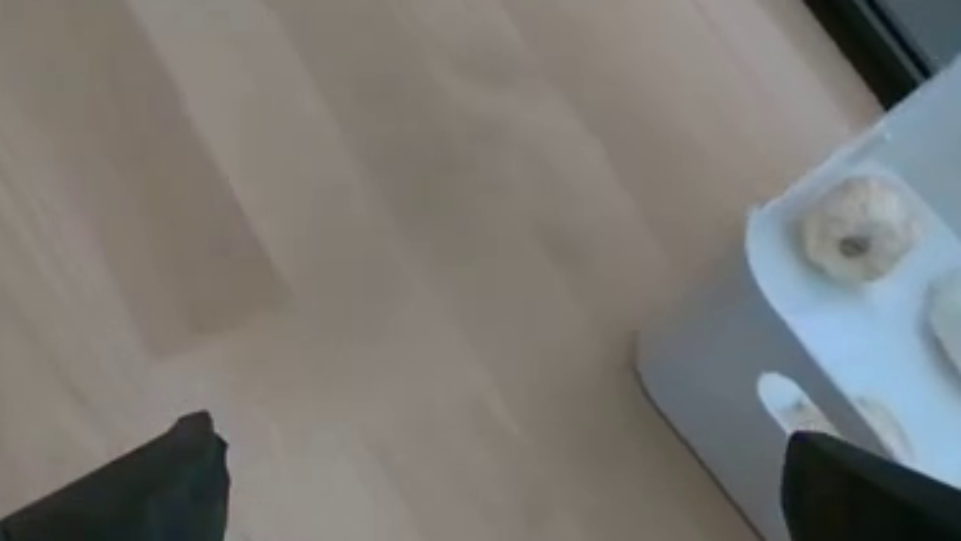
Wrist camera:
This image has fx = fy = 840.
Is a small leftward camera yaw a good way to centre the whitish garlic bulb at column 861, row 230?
No
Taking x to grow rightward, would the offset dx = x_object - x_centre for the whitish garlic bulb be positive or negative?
Positive
